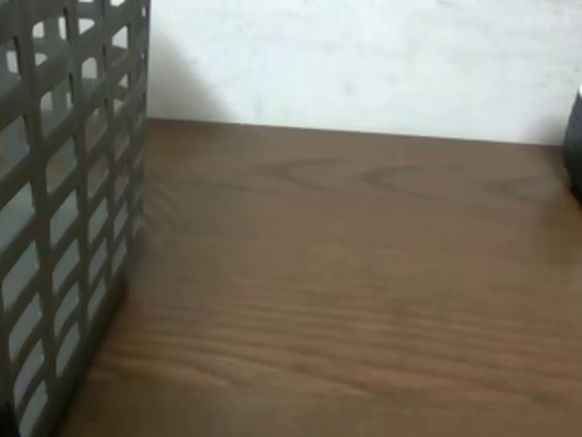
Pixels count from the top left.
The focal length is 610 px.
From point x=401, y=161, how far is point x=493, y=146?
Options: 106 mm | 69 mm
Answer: 106 mm
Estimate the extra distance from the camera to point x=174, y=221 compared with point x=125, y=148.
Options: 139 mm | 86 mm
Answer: 139 mm
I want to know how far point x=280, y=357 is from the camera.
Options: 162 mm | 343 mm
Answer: 343 mm
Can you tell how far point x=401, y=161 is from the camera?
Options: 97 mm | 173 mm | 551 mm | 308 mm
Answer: 551 mm
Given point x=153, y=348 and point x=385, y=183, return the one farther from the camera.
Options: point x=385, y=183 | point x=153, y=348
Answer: point x=385, y=183
